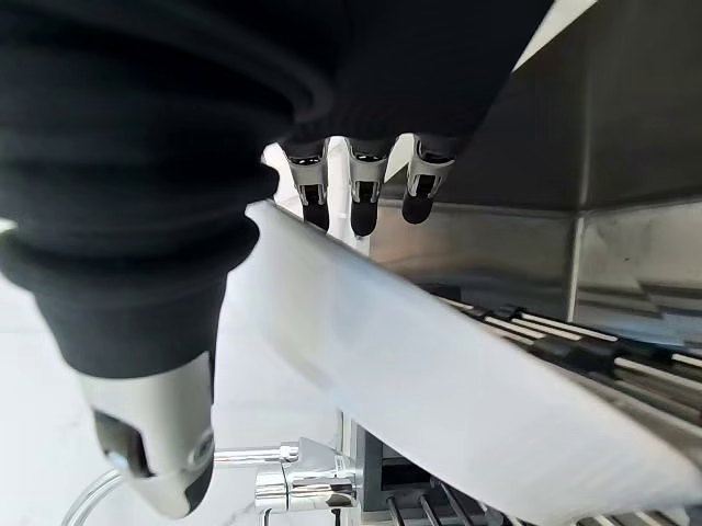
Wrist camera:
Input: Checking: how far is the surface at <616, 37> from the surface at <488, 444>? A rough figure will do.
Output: 15cm
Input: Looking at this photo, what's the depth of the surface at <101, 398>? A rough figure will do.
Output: 7cm
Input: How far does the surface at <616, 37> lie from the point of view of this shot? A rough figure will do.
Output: 12cm
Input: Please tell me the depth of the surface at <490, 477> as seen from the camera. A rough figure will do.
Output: 11cm
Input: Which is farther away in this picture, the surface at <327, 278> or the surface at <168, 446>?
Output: the surface at <327, 278>
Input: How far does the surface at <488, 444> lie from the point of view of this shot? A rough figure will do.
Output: 11cm
